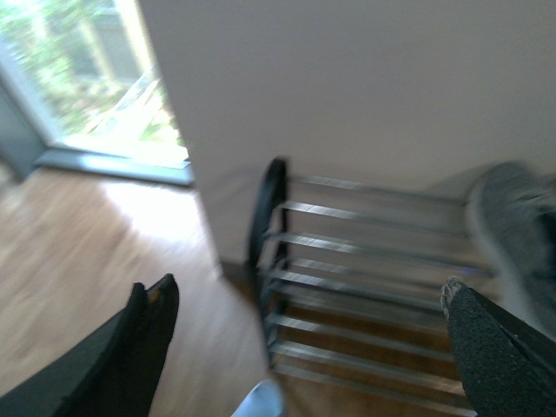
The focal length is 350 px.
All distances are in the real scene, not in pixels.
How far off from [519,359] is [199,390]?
2.750ft

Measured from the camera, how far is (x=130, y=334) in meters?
0.073

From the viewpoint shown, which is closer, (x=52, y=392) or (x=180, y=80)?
(x=52, y=392)

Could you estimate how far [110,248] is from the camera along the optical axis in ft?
3.254

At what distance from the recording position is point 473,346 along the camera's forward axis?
0.274 feet

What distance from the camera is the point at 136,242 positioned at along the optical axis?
0.995 meters

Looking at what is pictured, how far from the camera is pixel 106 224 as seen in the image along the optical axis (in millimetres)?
1035

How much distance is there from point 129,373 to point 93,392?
1.2cm

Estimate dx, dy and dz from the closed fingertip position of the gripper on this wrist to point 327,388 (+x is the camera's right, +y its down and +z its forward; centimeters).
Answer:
(10.1, 37.0, 66.9)

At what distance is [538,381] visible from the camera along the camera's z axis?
67mm

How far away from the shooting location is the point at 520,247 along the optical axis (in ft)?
1.153

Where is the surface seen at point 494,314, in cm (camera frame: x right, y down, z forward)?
(5.0, 2.3, 7.9)

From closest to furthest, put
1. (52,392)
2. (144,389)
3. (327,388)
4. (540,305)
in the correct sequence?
(52,392) < (144,389) < (540,305) < (327,388)

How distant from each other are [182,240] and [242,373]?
40.0 centimetres

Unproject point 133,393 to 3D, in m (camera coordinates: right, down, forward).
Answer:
(-0.032, 0.039, 0.075)

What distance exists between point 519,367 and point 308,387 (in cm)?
79.1

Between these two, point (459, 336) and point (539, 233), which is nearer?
point (459, 336)

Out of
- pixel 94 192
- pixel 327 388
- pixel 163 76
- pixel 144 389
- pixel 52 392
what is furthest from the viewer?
pixel 94 192

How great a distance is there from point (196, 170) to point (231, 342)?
0.448 metres

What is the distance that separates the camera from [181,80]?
18.41 inches

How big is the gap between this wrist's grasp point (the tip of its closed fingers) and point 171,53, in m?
0.430

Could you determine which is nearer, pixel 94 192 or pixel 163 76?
pixel 163 76

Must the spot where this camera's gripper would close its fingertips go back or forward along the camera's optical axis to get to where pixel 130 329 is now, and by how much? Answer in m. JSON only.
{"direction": "back", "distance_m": 0.028}

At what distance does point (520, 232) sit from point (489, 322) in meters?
0.353

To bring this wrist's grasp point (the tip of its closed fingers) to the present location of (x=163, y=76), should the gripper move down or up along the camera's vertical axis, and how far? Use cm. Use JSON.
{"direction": "up", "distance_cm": 20.8}

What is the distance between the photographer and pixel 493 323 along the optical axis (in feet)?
0.255

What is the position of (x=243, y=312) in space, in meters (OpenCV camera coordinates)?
(-0.085, 0.248, 0.869)
